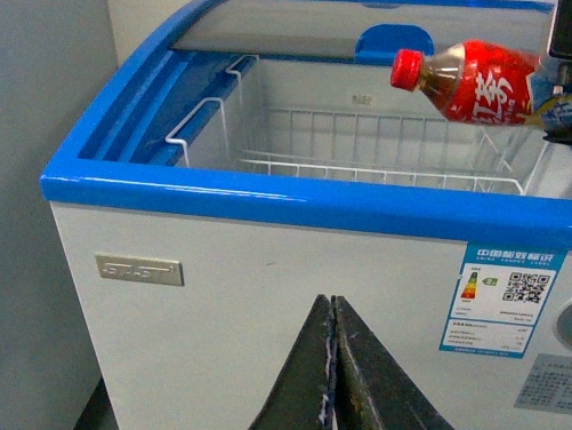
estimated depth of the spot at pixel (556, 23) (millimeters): 283
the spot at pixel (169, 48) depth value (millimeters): 489
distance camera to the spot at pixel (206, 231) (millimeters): 325
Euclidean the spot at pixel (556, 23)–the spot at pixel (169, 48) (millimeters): 364
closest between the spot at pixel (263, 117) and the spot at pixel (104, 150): spot at pixel (104, 150)
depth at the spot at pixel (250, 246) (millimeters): 326
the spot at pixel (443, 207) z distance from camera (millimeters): 294
